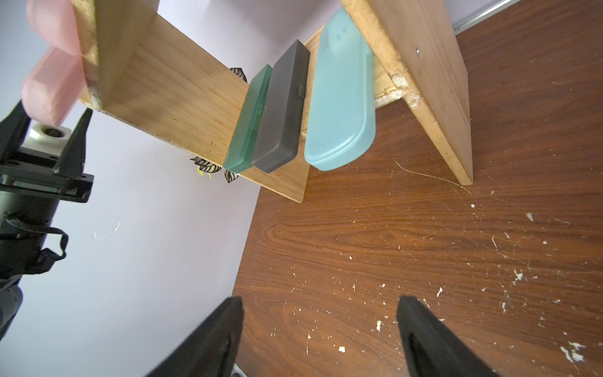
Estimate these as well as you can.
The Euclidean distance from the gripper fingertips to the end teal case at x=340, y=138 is 12.9 centimetres.
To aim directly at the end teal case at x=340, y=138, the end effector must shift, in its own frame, up.
